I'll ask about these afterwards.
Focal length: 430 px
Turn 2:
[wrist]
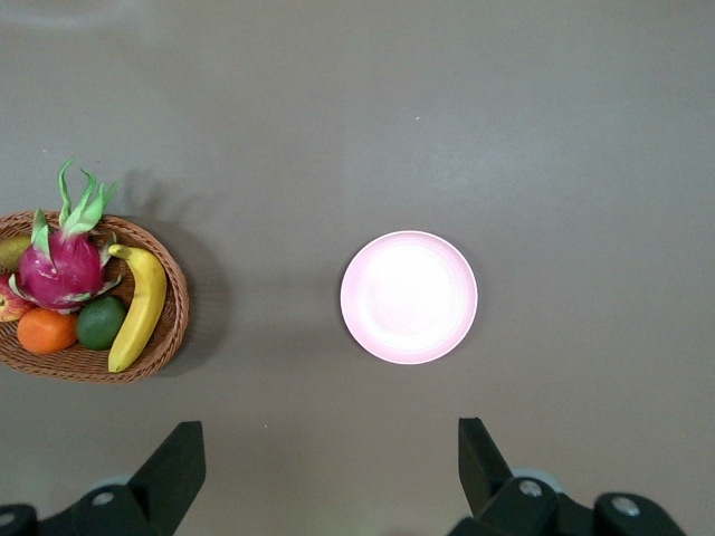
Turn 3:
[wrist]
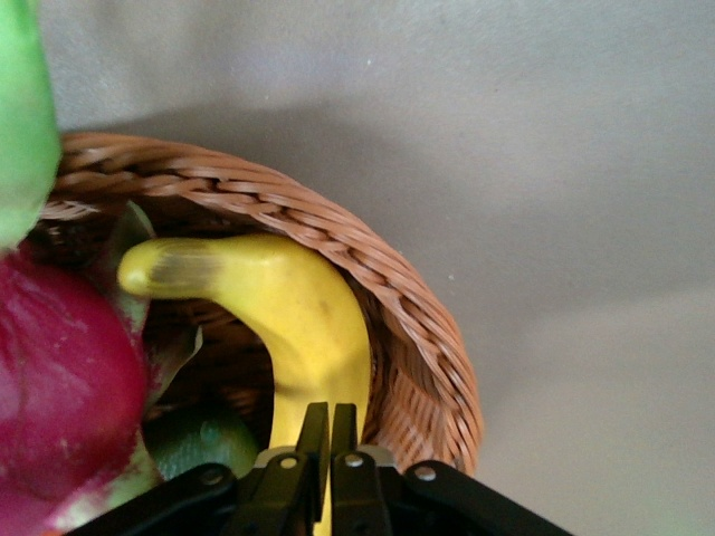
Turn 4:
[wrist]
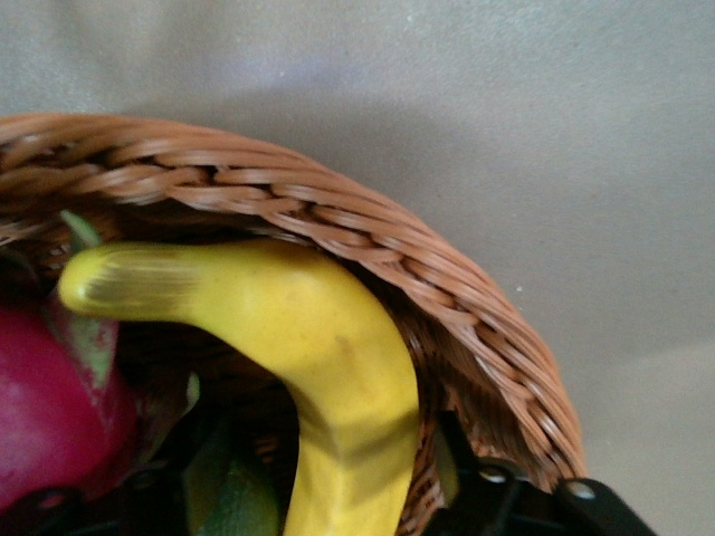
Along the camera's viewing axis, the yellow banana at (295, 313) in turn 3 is 144 millimeters out.
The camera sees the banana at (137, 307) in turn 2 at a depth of 612 millimeters.
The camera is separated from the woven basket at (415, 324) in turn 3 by 144 millimeters.
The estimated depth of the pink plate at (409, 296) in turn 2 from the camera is 634 millimeters.
